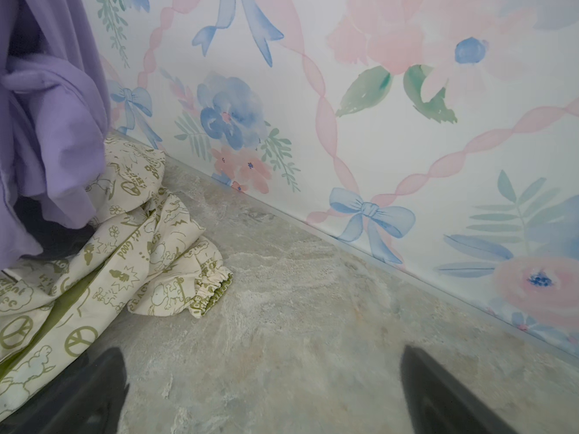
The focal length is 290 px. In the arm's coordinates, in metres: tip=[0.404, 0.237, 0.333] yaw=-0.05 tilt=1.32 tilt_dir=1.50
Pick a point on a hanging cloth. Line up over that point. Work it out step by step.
Hanging cloth: at (32, 118)
Going straight down, the gripper lands: below the picture
Error right in the picture ≈ -0.183 m
Error up in the picture ≈ 0.180 m
Picture right, in the arm's axes = (cos(yaw), sin(yaw)) = (cos(-0.05), sin(-0.05)) = (0.999, -0.050)
Picture up, in the arm's axes = (-sin(yaw), cos(yaw)) = (0.050, 0.999)
Move = error right × picture right + error up × picture up = -0.183 × (0.999, -0.050) + 0.180 × (0.050, 0.999) = (-0.174, 0.189) m
Target = tip + move = (0.404, 0.237) + (-0.174, 0.189) = (0.230, 0.426) m
Length of the move = √((-0.174)² + 0.189²) = 0.257 m
Lined up already (within 0.02 m)? 0.257 ≥ 0.02, so no
